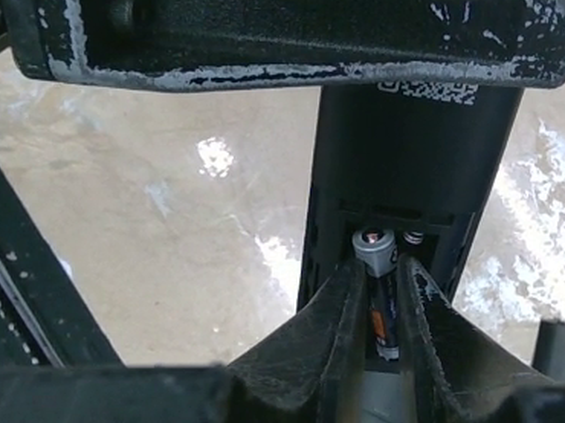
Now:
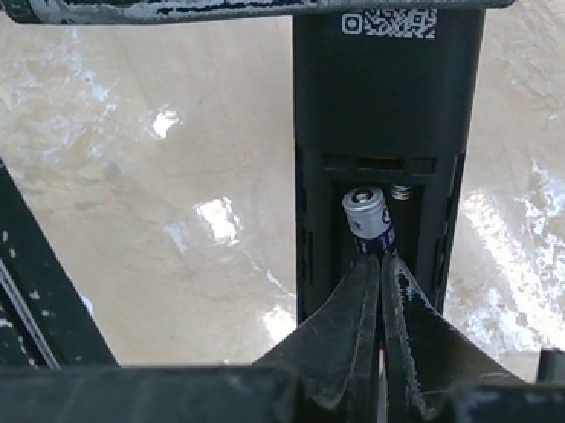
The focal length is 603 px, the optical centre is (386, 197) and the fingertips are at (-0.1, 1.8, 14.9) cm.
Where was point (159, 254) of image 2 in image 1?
[140, 216]
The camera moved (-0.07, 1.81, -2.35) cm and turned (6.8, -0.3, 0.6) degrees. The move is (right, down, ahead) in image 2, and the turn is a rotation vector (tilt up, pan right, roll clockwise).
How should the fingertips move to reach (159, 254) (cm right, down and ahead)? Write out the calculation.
In image 1: (140, 216)
Lens distortion: small
With the camera's turn undone = (140, 216) rotated by (-6.8, 0.3, -0.6) degrees = (142, 291)
Shift in y = 291 - 254 = 37 px
Pixels from centre = 291 - 197 = 94 px
Depth = (focal length × move down - pixels from centre × move ahead) / shift = (603 × 1.81 - 94 × (-2.35)) / 37 = (1091.43 - (-220.9)) / 37 = 1312.33 / 37 = 35.5 cm
Right of the camera = (x - centre x) × depth / focal length = (159 - 386) × 35.5 / 603 = -13.4 cm
Down from the camera = (y - centre y) × depth / focal length = (254 - 197) × 35.5 / 603 = 3.4 cm
From the fingertips = (right, down, depth) - fingertips = (-13.4, 3.4, 35.5) - (-0.1, 1.8, 14.9) = (-13.3, 1.6, 20.6) cm
Would closing now pinch that exact spot? no
